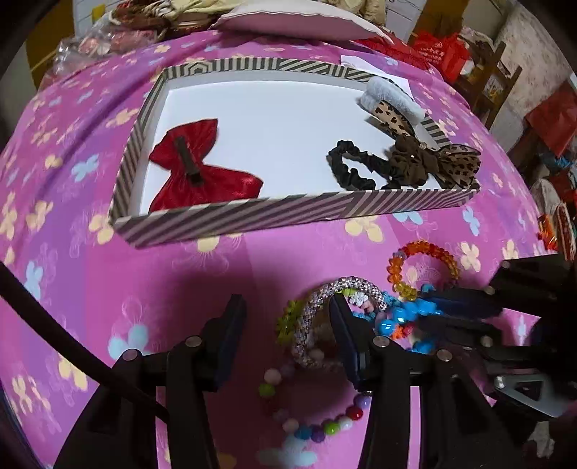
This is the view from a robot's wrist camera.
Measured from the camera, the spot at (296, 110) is 21.4cm away.
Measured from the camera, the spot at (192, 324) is 11.6cm away.
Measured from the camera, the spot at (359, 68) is 30.7cm away.
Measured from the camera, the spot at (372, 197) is 13.6cm away.
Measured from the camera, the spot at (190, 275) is 12.8cm away.
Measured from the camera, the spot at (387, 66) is 37.7cm away.
